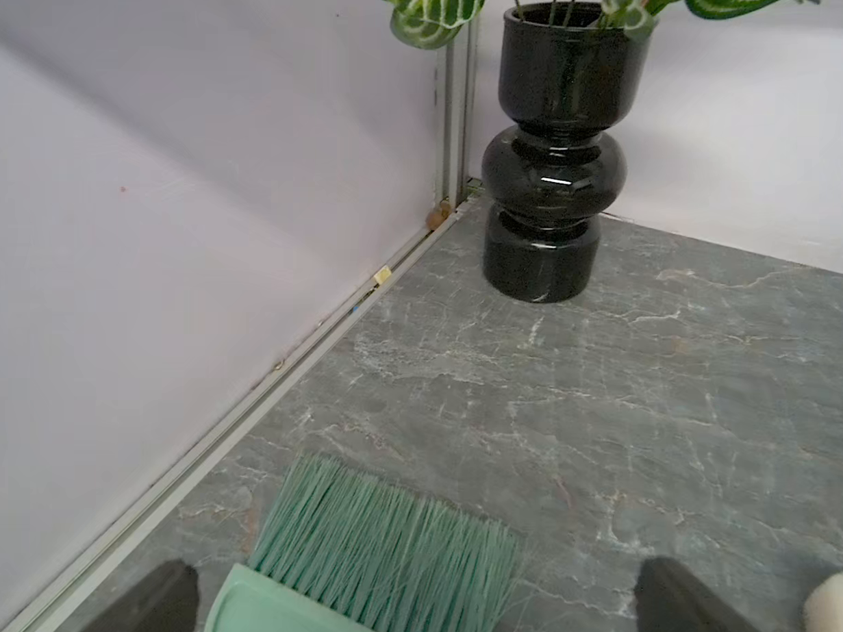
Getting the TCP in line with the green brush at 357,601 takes 0.022 meters left and 0.115 meters down.
